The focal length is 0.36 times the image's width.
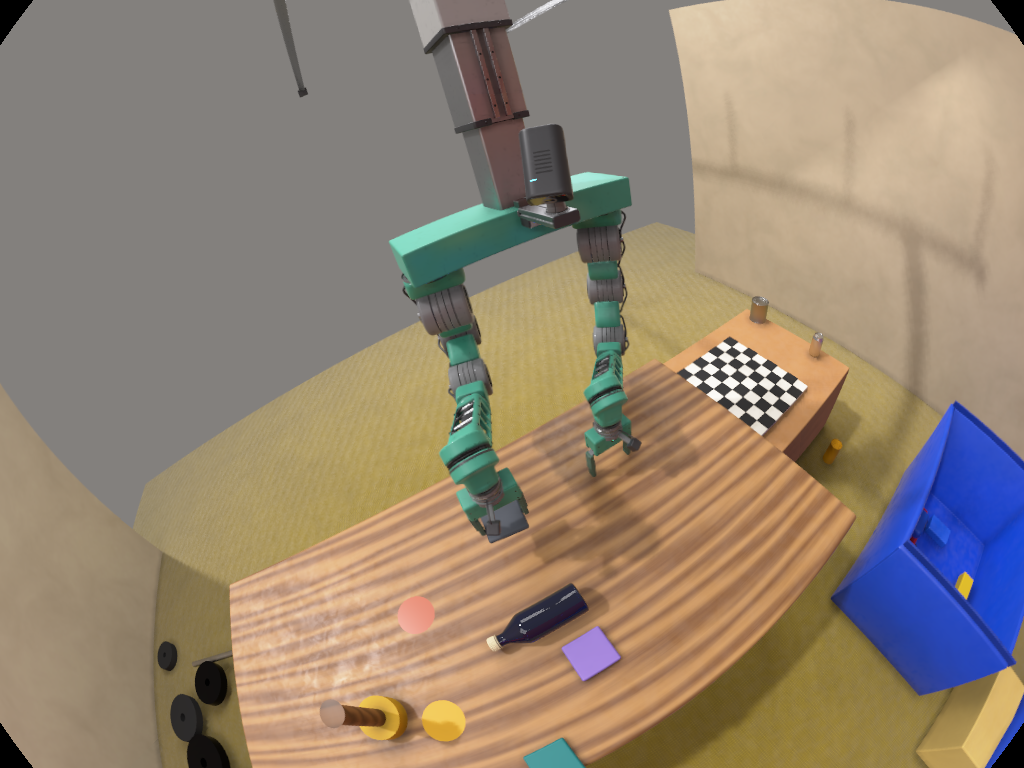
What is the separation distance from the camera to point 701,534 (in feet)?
2.42

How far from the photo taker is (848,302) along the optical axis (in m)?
1.77

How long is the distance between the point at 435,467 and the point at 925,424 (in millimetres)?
3209

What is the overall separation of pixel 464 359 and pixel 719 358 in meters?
1.28

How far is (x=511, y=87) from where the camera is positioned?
23.35 inches

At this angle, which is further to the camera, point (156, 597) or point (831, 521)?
point (156, 597)

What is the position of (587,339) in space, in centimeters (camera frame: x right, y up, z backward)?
(56.0, 33.0, -269.3)

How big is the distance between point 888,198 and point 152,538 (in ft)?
20.35

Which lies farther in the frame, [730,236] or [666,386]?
[730,236]

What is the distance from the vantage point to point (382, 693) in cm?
59.8

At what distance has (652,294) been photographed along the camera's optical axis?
2962mm

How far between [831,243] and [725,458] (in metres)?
2.12

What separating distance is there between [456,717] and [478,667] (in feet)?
0.43

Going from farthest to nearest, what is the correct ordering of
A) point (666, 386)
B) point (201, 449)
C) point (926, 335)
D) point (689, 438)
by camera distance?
point (201, 449) > point (926, 335) > point (666, 386) > point (689, 438)

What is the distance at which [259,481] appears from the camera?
7.728ft

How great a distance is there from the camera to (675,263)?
10.836 feet

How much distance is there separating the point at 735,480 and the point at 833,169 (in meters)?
2.22

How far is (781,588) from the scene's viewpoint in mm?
572

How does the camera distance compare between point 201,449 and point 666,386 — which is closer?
point 666,386

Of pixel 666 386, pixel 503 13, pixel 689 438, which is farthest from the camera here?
pixel 666 386

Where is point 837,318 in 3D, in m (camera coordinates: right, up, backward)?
(2.345, 0.472, -1.909)

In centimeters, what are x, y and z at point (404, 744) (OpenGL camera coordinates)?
(-23.0, -77.2, -49.8)

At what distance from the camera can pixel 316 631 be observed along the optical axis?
0.73 meters
